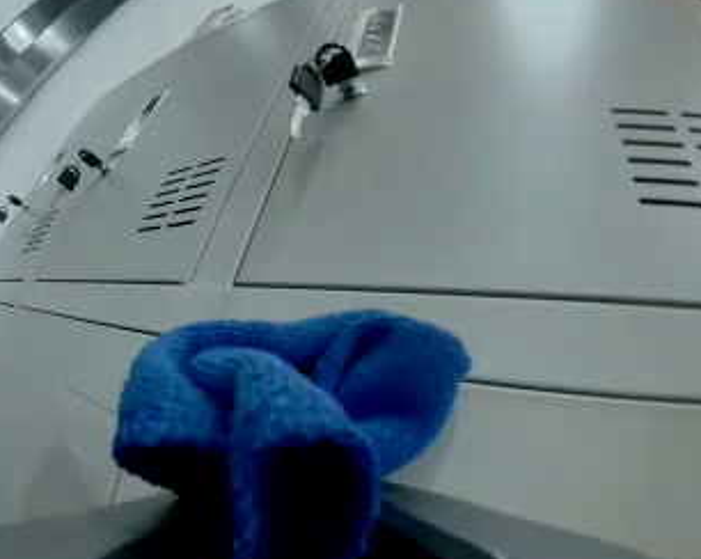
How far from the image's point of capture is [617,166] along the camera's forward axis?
4.95 inches

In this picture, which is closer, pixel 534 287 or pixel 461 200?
pixel 534 287

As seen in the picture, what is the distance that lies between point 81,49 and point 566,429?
100.8 centimetres

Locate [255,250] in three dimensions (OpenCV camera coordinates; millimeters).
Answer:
(-48, -15, 171)

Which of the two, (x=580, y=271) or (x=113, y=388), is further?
(x=113, y=388)

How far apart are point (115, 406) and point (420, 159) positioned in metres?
0.203

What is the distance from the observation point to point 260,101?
254 millimetres

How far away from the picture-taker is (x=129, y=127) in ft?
1.205

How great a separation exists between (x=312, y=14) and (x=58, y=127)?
2.000ft

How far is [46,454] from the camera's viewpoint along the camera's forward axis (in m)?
0.155

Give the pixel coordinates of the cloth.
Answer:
(289, 427)

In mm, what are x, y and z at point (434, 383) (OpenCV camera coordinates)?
(26, 32, 104)

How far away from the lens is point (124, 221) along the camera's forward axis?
24.6 cm

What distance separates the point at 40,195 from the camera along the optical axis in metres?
0.431

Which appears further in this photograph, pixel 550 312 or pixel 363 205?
pixel 363 205

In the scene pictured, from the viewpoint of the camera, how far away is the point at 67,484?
0.455 feet

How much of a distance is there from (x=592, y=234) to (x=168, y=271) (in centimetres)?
21.1

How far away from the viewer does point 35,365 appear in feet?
0.669
